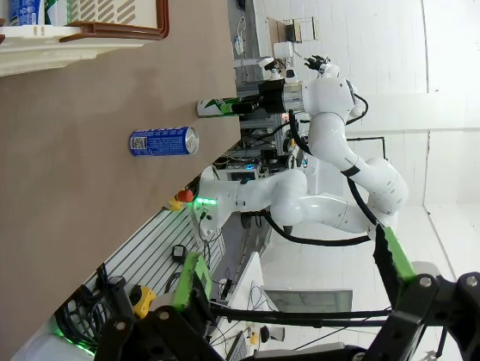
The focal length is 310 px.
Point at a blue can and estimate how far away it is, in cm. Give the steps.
Pixel: (162, 142)
Edge pixels: (163, 128), (164, 155)
Size in pixels = sqrt((164 - 163)^2 + (155 - 128)^2) = 27 px
True size ≈ 5.0 cm
Distance = focal length * true size / size in pixels = 310 * 5.0 / 27 = 57.4 cm
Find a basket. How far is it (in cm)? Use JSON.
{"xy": [85, 28], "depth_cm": 21.8}
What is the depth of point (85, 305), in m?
0.542
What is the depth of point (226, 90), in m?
1.082
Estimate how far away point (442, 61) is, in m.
3.693
